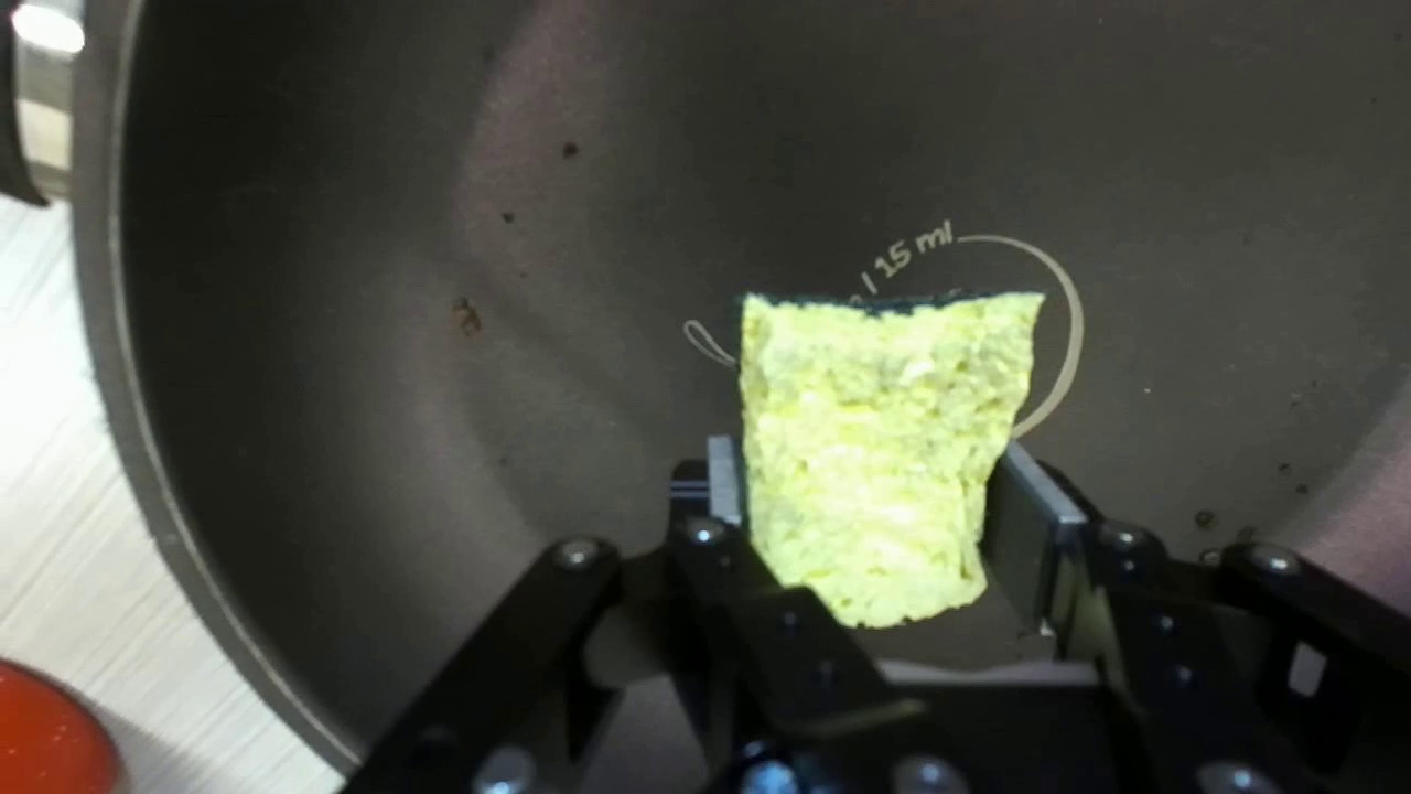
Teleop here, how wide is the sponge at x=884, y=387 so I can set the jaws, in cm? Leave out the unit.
4.7

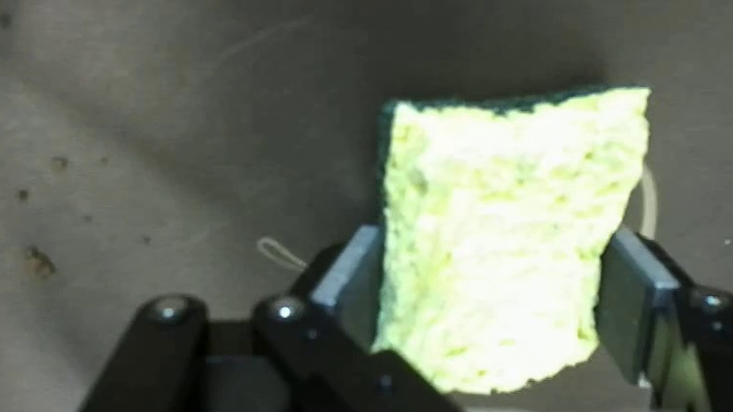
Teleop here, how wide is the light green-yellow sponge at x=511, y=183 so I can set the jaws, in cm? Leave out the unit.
4.7

